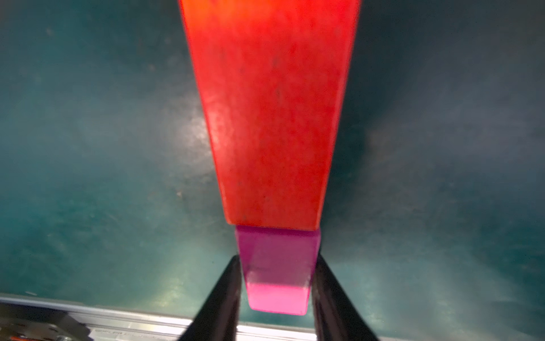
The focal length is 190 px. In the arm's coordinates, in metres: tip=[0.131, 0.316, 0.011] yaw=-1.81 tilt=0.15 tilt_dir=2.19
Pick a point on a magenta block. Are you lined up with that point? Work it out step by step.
Magenta block: at (279, 252)
Spot straight below the gripper: (273, 272)
Gap right in the picture ≈ 0.003 m
Gap up in the picture ≈ 0.025 m
Picture right, in the arm's axes = (cos(yaw), sin(yaw)) = (cos(-1.81), sin(-1.81)) = (-0.237, -0.972)
Picture up, in the arm's axes = (-sin(yaw), cos(yaw)) = (0.972, -0.237)
Move = gap right × picture right + gap up × picture up = 0.003 × (-0.237, -0.972) + 0.025 × (0.972, -0.237) = (0.024, -0.009) m
Goal = tip + move = (0.131, 0.316) + (0.024, -0.009) = (0.155, 0.307) m
Length of the move = √(0.024² + (-0.009)²) = 0.026 m
Lined up (within 0.02 m)? 0.026 ≥ 0.02, so no
